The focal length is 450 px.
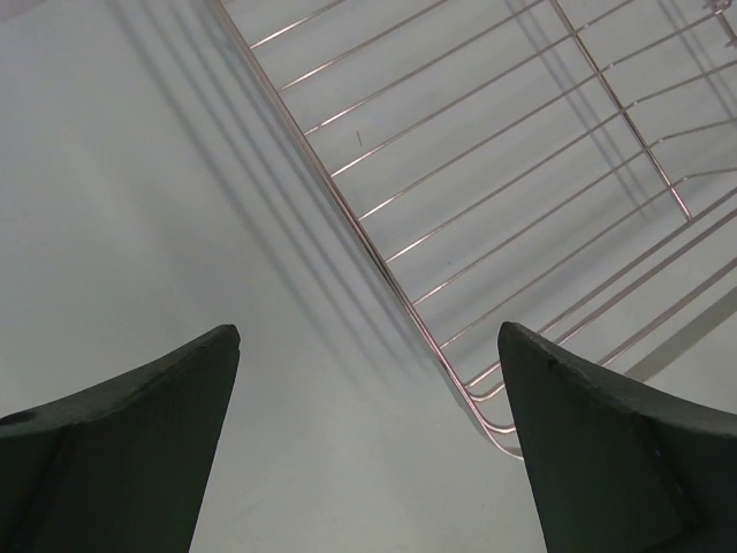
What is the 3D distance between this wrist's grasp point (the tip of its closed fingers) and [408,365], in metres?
0.141

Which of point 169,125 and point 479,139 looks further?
point 479,139

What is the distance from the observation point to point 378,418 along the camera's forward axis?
27.8cm

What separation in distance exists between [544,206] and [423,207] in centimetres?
8.5

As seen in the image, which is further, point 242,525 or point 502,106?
point 502,106

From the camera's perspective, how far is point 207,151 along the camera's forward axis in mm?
275

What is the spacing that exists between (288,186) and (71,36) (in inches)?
6.13

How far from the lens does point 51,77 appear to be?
0.265 m

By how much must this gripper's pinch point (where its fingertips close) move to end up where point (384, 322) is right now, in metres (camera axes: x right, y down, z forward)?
(0.009, 0.009, 0.134)

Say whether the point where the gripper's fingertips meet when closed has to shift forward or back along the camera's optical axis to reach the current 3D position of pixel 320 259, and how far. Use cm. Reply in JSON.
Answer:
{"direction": "forward", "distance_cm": 13.1}

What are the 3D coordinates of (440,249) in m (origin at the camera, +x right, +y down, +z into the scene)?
(0.044, -0.020, 0.293)

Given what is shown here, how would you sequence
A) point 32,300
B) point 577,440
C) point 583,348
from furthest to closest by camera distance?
point 583,348, point 32,300, point 577,440

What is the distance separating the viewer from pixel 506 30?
310mm

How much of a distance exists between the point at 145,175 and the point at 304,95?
110mm

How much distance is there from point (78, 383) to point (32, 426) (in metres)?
0.219

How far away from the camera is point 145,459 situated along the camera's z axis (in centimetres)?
9.4

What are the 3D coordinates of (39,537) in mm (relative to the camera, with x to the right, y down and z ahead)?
(-52, 40, 69)

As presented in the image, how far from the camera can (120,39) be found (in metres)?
0.271

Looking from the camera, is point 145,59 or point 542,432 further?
point 145,59

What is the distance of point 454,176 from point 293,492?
222 mm

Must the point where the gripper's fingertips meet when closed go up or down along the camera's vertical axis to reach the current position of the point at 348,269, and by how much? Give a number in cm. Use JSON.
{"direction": "up", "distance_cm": 2.5}

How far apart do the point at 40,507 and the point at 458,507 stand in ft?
0.865

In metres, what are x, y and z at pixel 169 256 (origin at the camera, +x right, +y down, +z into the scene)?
(-0.121, -0.014, 0.267)

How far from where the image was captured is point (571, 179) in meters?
0.310

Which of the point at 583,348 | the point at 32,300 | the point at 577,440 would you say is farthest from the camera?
the point at 583,348

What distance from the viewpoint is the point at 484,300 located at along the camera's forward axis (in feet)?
0.968

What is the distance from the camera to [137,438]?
0.091 m
